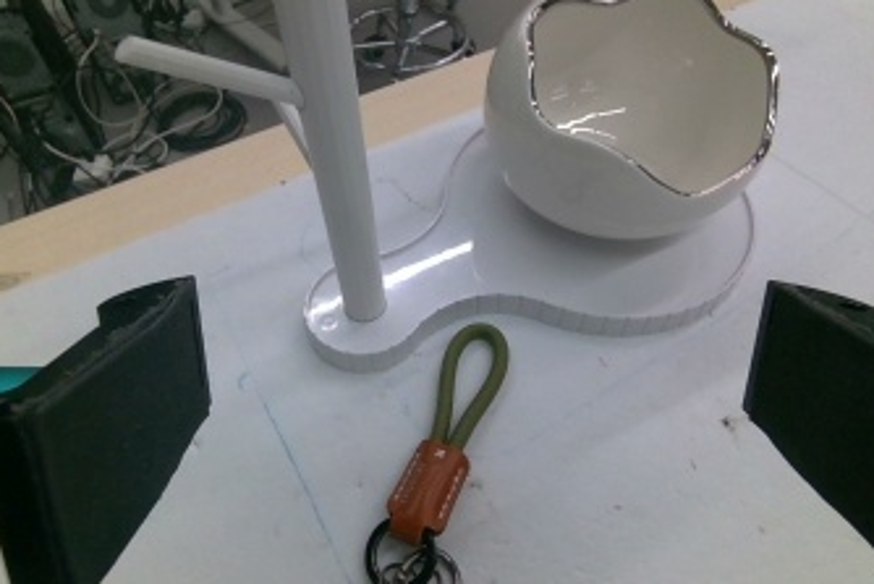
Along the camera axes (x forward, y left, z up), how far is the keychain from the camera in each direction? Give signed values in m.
(0.221, -0.005, -0.083)
